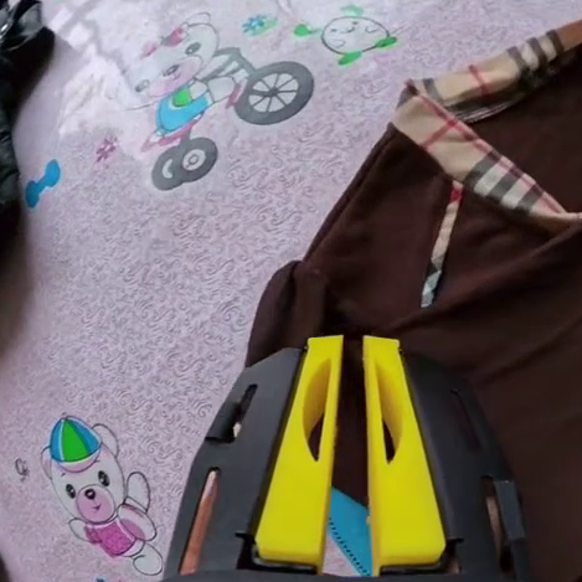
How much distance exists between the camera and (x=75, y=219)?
0.271 metres

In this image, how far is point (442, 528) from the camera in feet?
0.180

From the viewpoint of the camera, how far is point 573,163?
16.6 cm

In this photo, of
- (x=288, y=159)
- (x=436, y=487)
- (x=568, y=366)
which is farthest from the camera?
(x=288, y=159)

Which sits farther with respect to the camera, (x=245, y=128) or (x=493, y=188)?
(x=245, y=128)

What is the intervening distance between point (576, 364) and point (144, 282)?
0.945ft

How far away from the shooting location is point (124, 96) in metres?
0.278

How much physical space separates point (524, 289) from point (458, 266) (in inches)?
1.61

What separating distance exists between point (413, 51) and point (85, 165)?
281 mm

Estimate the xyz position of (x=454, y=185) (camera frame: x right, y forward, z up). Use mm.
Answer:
(94, 188, 65)

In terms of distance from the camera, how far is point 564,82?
175 mm

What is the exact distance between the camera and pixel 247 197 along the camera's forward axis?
0.229 metres

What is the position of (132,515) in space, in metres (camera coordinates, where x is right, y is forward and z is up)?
(-0.132, 0.224, -0.169)

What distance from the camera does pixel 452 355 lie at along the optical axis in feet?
0.576

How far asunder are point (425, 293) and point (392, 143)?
92 mm

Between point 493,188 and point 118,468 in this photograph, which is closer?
point 493,188

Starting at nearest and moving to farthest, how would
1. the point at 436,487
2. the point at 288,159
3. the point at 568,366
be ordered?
the point at 436,487
the point at 568,366
the point at 288,159

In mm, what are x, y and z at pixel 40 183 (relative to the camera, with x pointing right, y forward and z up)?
(-248, 294, 114)

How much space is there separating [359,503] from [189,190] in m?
0.236

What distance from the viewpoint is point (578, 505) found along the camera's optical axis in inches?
5.46

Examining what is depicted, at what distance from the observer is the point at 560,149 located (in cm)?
17.3

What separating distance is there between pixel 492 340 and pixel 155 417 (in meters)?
0.225

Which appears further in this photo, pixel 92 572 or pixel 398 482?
pixel 92 572
